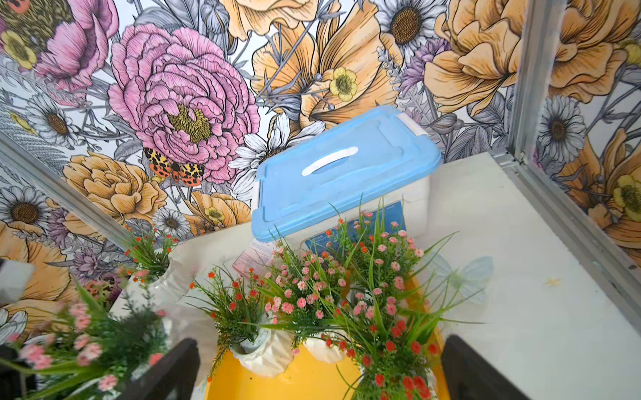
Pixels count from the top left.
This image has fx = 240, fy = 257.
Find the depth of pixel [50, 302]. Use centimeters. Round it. approx. 65 centimeters
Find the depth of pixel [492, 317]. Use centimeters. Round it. approx. 36 centimeters
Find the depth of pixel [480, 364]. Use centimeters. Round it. approx. 7 centimeters
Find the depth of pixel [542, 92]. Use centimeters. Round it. approx. 48 centimeters
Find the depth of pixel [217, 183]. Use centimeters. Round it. approx. 72 centimeters
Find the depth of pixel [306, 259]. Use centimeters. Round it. approx. 36 centimeters
